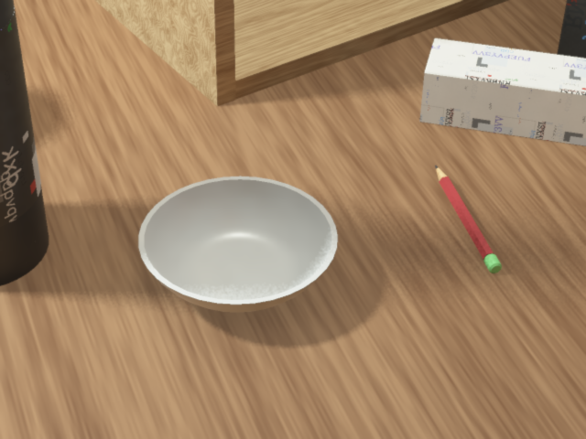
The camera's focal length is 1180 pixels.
Operator: How far away does the spot at (425,101) sit from the point where this was shot in metres? Tell me briefly.
Robot: Depth: 0.768 m.
Operator: Find the distance between the spot at (270,183) and the camera. Give it in metres. Tell me briefly.
Robot: 0.680 m, roughly.
Operator: Give the 3D distance separating the pencil at (469,223) and the bowl at (237,242). Give it in metres. Answer in a sentence.
Robot: I'd say 0.135 m.
Operator: The spot at (566,32) vs the bowl at (237,242): how much deeper into the scene is the first in metres? Tell me briefly.
Robot: Approximately 0.131 m.
Operator: Depth to the pencil at (469,223), please. Give it in metres. Answer in a sentence.
Robot: Its depth is about 0.687 m.
Operator: What's the depth of the spot at (264,202) in this frame in metres? Tell me briefly.
Robot: Close to 0.682 m.
Operator: Please compare the spot at (311,56) and the spot at (255,252) and say which is nearer to the camera. Answer in a sentence.
Robot: The spot at (255,252) is closer to the camera.
Operator: distance the spot at (264,202) and the spot at (425,101)
Give it in metres. Answer in a sentence.
Robot: I'd say 0.150 m.
